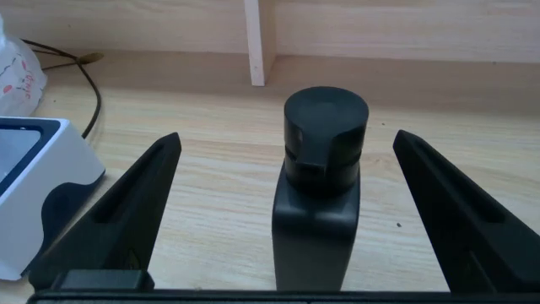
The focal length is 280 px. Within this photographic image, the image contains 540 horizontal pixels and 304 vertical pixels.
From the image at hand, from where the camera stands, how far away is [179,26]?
0.443 meters

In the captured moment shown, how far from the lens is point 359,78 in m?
0.361

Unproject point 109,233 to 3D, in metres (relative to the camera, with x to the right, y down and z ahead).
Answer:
(-0.041, 0.021, 0.070)

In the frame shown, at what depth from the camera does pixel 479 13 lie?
0.331m

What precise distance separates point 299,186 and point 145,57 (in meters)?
0.457

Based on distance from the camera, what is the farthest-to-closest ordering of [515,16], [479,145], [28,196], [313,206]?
[515,16], [479,145], [28,196], [313,206]

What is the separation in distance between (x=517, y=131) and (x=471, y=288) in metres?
0.278

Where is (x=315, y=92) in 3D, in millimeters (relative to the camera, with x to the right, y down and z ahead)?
(17, -21, 100)

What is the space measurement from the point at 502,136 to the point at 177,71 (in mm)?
413

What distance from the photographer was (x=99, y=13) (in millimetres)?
461

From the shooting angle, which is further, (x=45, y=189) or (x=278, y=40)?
(x=278, y=40)

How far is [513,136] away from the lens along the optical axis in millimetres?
265

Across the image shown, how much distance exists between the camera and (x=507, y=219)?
0.243ft

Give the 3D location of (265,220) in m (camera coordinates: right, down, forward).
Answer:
(-0.003, 0.056, 0.217)

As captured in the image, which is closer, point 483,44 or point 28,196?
point 28,196

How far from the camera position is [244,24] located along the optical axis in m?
0.415

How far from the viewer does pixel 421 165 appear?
10.1 cm

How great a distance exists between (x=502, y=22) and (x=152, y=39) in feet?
1.660

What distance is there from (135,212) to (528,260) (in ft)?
0.327

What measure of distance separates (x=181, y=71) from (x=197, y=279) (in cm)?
32.3

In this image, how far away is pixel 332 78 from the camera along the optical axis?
1.201 ft

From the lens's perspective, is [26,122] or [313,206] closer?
[313,206]

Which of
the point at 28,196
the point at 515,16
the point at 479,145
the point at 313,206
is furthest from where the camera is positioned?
the point at 515,16
